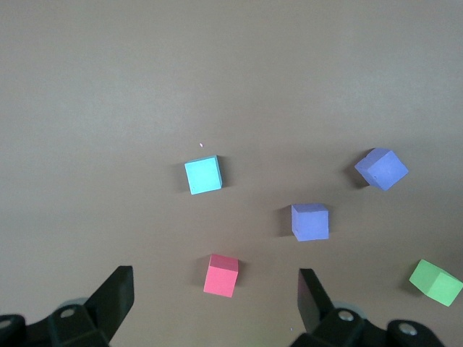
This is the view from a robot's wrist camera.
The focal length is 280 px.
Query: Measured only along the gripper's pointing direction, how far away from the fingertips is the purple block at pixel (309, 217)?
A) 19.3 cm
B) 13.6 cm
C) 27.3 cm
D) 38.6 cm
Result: D) 38.6 cm
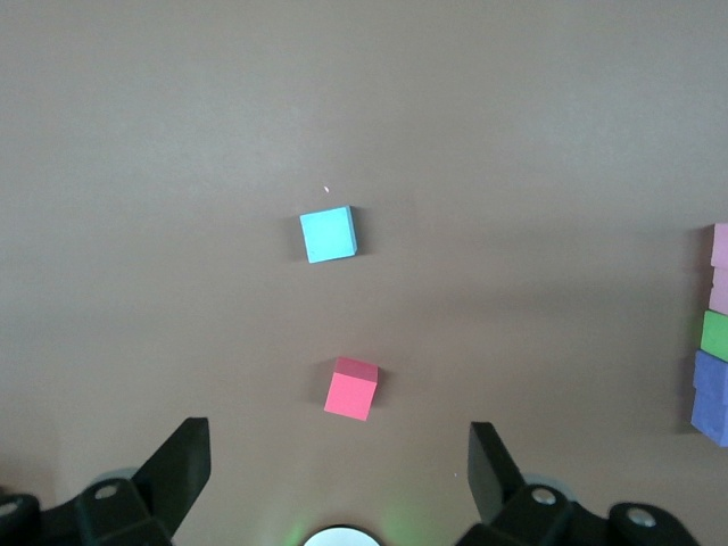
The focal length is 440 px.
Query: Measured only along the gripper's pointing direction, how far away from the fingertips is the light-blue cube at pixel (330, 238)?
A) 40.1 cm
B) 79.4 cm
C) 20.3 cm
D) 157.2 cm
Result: A) 40.1 cm
